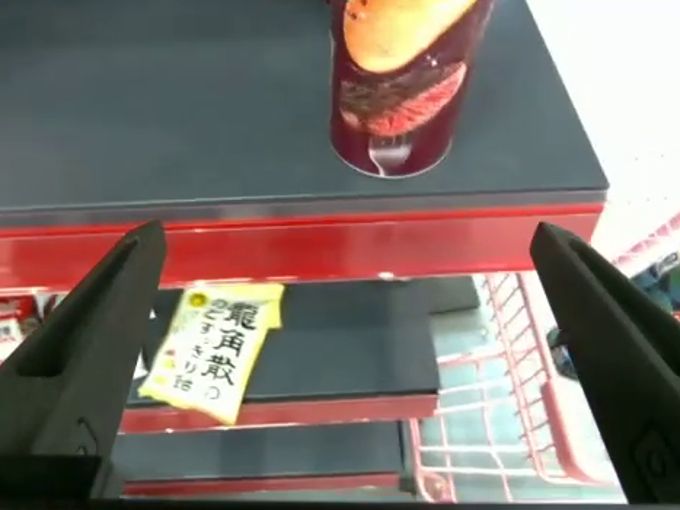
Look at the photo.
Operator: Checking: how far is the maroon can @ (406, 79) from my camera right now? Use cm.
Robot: I'd say 19.5 cm.
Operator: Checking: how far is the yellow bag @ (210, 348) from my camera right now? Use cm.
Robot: I'd say 60.6 cm.
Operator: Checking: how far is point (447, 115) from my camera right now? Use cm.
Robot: I'd say 22.3 cm.
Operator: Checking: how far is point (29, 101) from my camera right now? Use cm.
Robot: I'd say 28.1 cm.
